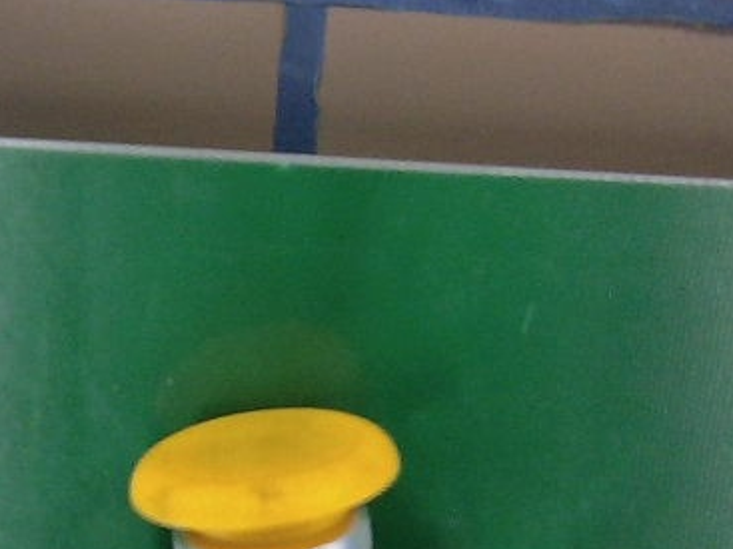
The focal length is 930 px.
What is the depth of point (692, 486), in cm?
16.1
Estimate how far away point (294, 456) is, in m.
0.14
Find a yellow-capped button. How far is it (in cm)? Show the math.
Pixel: (272, 484)
Edge pixels: (132, 482), (392, 482)
Apparent span = 392 − 132 = 260 px
Actual span ≈ 4.1 cm
Distance = focal length × actual span / apparent span = 930 × 4.1 / 260 = 14.7 cm
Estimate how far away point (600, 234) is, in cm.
15.3
